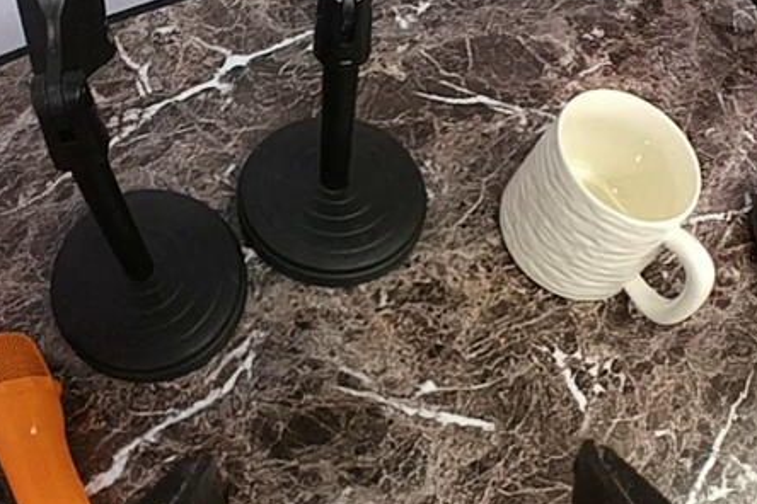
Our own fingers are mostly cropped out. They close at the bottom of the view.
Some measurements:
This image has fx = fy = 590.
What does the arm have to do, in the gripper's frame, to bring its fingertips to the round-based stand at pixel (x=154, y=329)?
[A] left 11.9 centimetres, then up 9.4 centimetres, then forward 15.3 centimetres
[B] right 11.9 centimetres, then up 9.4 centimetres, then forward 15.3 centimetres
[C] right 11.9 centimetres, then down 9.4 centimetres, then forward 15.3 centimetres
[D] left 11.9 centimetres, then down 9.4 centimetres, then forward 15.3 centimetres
[D] left 11.9 centimetres, then down 9.4 centimetres, then forward 15.3 centimetres
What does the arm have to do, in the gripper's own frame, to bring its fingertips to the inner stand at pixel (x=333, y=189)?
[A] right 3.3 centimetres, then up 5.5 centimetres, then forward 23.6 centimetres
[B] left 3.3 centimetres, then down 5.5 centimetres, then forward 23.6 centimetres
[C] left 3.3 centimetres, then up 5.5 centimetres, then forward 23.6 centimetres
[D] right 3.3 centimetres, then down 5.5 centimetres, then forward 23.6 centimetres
[B] left 3.3 centimetres, then down 5.5 centimetres, then forward 23.6 centimetres
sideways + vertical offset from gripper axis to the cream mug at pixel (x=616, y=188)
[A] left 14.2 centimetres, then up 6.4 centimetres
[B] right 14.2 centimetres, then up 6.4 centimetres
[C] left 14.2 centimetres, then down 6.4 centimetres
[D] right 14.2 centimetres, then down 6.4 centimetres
[D] right 14.2 centimetres, then down 6.4 centimetres
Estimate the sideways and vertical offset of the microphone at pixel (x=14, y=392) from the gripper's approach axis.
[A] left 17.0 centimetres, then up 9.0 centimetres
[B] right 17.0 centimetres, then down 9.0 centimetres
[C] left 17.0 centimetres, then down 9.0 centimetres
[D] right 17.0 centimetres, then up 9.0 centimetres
[C] left 17.0 centimetres, then down 9.0 centimetres
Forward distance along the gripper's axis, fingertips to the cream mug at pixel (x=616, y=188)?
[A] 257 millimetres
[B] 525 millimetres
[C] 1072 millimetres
[A] 257 millimetres
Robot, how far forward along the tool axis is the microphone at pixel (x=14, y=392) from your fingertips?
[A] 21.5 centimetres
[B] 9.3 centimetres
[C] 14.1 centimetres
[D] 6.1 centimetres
[B] 9.3 centimetres
